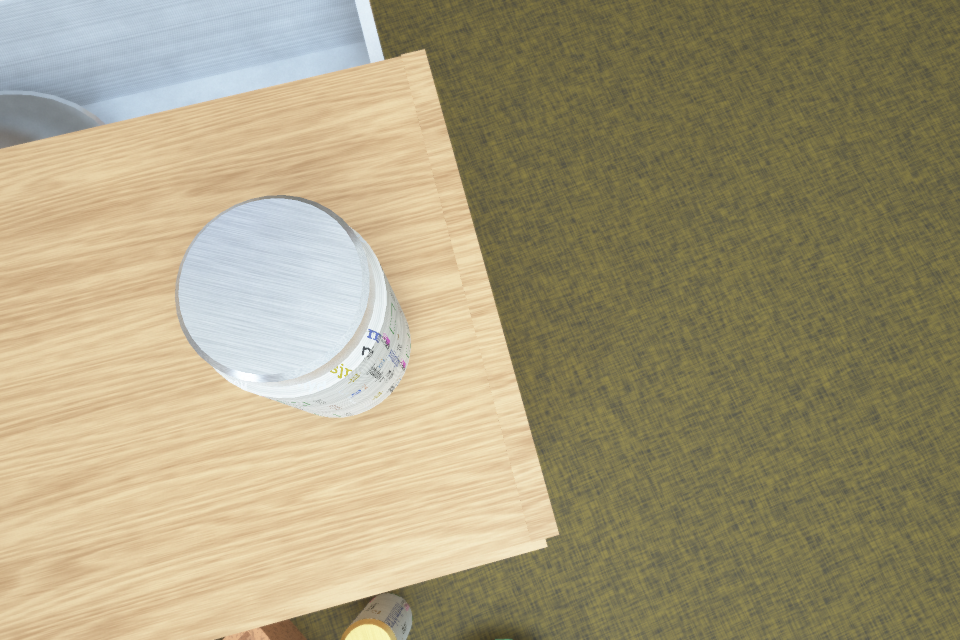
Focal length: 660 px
Input: Camera-to-spot at (x=257, y=635) range (mm)?
Output: Roughly 636 mm.
Input: Which is further into the scene, the spot at (x=210, y=356) or the spot at (x=406, y=89)?
Output: The spot at (x=406, y=89).
Input: Distance of the jar located at (x=293, y=307) from the lens (mm)?
Output: Roughly 198 mm.
